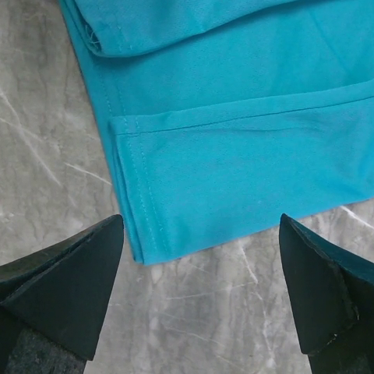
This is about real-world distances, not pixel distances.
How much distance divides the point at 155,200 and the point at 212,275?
0.071m

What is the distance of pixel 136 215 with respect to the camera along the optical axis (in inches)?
8.13

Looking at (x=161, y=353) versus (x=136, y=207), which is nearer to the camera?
(x=136, y=207)

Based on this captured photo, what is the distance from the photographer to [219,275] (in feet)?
0.738

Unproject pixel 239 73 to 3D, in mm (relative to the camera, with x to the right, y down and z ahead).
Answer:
(35, -76, 202)

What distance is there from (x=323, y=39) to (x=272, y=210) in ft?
0.411

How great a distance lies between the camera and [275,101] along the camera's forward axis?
206 millimetres

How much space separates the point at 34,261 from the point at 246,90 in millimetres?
164

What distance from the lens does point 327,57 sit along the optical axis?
20.7 cm

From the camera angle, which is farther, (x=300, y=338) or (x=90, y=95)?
(x=90, y=95)

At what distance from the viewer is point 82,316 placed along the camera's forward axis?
10.7cm

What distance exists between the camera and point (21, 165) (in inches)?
7.82

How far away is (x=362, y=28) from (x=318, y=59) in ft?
0.133

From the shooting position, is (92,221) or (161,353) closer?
(92,221)

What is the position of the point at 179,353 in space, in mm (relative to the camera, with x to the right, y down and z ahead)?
(-6, 125, 231)

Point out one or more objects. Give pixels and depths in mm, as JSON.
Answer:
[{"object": "stitched hem", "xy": [254, 112], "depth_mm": 206}]

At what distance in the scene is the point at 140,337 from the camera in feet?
0.739

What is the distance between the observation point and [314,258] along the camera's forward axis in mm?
95
